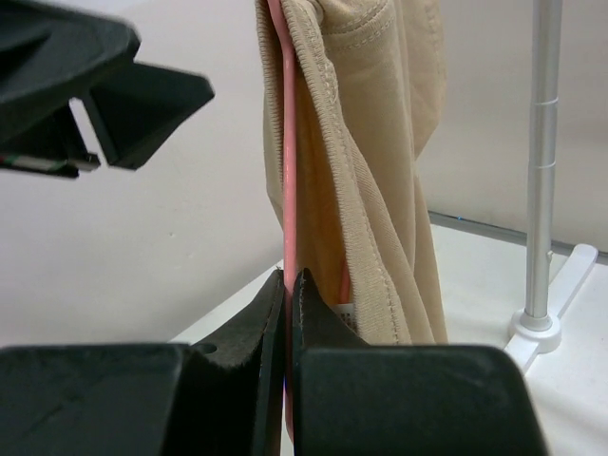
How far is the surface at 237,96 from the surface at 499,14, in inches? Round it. The distance is about 19 in.
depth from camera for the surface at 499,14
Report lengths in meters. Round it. Maybe 0.54 m.
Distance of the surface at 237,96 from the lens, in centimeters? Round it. 76 cm from the camera.
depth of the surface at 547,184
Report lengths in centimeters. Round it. I'd estimate 37 cm.
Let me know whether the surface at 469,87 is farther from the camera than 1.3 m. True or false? false
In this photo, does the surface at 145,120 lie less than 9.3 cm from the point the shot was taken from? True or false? false
